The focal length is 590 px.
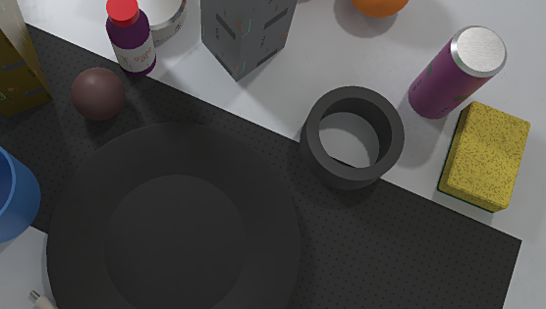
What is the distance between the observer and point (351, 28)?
2.288 feet

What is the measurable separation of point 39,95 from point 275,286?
1.045ft

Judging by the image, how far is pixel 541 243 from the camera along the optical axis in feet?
2.147

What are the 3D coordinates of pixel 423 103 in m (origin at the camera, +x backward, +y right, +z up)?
(-0.647, 0.162, 0.055)

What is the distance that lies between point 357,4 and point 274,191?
0.235 m

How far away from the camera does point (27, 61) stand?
557 mm

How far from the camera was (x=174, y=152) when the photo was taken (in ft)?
2.054

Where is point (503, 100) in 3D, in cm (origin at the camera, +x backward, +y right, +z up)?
(-69.3, 26.4, 6.2)

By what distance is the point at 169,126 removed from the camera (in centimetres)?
62.4

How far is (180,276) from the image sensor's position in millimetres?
602

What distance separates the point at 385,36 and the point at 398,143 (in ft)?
0.502

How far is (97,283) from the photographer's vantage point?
58.8cm

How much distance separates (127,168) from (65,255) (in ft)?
0.351

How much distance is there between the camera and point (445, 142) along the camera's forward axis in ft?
2.207

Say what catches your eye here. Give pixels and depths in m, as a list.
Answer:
- ball (97,93): 0.589 m
- plug (47,306): 0.574 m
